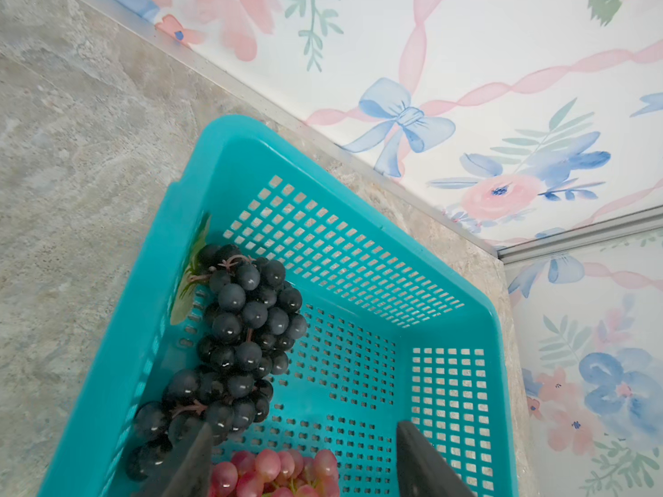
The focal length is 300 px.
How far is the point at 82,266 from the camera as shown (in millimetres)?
184

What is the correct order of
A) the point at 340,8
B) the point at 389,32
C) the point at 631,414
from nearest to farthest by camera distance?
the point at 340,8 → the point at 389,32 → the point at 631,414

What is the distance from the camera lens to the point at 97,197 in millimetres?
201

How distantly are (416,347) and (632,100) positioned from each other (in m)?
0.368

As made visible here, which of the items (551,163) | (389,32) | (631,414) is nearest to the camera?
(389,32)

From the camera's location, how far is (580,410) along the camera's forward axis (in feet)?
1.974

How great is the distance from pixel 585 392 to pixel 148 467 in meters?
0.747

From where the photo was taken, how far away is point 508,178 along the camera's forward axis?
514 millimetres

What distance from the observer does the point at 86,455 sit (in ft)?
0.298

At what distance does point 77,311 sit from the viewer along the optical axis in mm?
176

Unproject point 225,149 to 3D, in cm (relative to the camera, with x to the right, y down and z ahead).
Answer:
(-5.9, -5.1, 16.4)

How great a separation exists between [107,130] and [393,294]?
0.282m

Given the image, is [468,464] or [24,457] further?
[468,464]

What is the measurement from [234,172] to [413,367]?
0.984 ft

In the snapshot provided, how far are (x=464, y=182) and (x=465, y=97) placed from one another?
0.553 feet

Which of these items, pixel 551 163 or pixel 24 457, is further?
pixel 551 163

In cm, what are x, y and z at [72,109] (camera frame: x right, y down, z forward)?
(-18.6, -9.3, 20.4)

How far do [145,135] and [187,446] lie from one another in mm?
238

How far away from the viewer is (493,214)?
60.9cm

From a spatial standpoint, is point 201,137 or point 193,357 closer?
point 201,137

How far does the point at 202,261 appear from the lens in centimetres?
22.0

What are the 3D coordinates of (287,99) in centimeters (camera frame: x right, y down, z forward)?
(-5.4, -16.4, 36.2)

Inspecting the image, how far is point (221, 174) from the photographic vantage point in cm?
18.3
